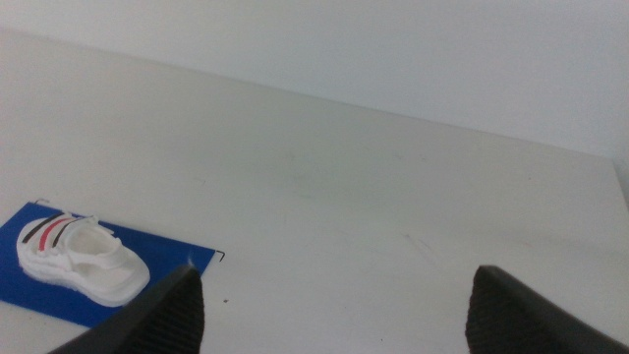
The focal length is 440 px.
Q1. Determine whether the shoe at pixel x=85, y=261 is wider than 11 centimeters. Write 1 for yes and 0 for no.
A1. 0

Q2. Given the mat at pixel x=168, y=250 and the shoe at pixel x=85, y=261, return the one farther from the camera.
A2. The mat

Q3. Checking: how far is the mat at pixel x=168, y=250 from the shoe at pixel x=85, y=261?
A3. 74 millimeters

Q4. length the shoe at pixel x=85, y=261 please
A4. 118 millimeters

